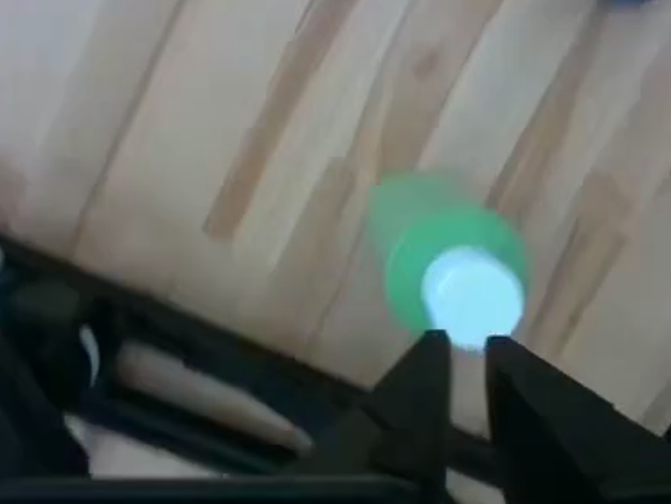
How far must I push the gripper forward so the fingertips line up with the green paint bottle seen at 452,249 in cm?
7.7 centimetres

